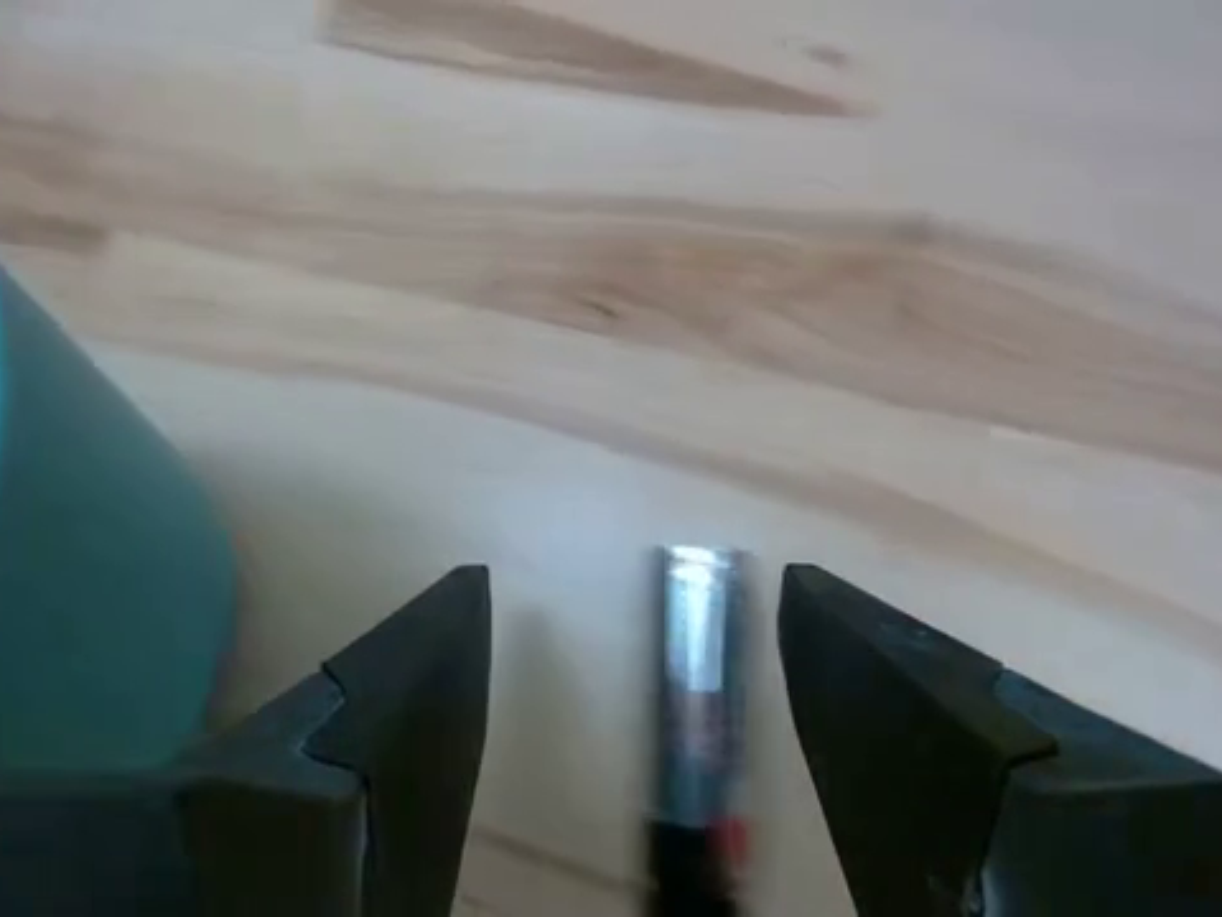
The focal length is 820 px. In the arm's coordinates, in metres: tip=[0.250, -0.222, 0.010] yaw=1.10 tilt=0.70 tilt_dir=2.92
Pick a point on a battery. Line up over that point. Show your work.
Battery: pixel (693, 689)
Where the gripper would land: (644, 615)
Error right in the picture ~ 0.007 m
Error up in the picture ~ -0.011 m
Picture right, in the arm's axes = (cos(yaw), sin(yaw)) = (cos(1.10), sin(1.10)) = (0.454, 0.891)
Picture up, in the arm's axes = (-sin(yaw), cos(yaw)) = (-0.891, 0.454)
Move = error right * picture right + error up * picture up = 0.007 * (0.454, 0.891) + (-0.011) * (-0.891, 0.454) = (0.013, 0.001) m
Target = tip + move = (0.250, -0.222) + (0.013, 0.001) = (0.263, -0.221) m
Length of the move = sqrt(0.013**2 + 0.001**2) = 0.013 m
Lined up before the move (within 0.02 m)? 0.013 < 0.02, so yes
